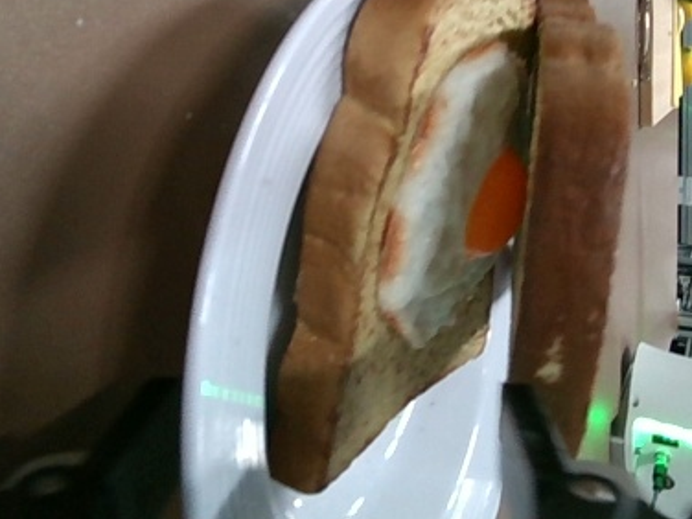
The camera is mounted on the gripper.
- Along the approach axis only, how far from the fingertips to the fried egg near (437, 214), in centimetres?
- ~2.5 cm
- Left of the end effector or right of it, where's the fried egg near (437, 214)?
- right
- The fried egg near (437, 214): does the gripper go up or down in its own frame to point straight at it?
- up
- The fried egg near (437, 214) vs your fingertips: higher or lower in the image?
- higher
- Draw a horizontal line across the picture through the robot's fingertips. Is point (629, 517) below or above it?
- below
